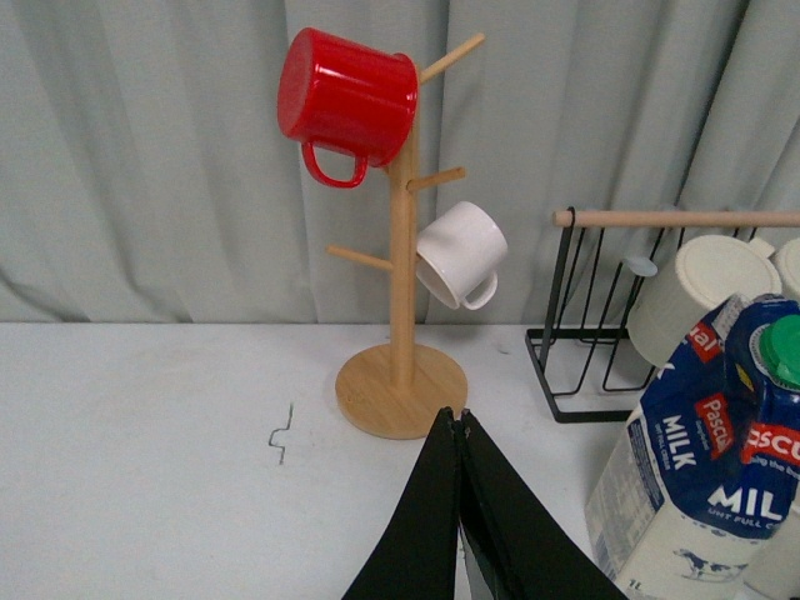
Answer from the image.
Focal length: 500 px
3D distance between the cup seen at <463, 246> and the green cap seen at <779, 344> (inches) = 9.2
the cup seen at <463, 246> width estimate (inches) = 3.3
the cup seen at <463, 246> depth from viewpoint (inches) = 16.0
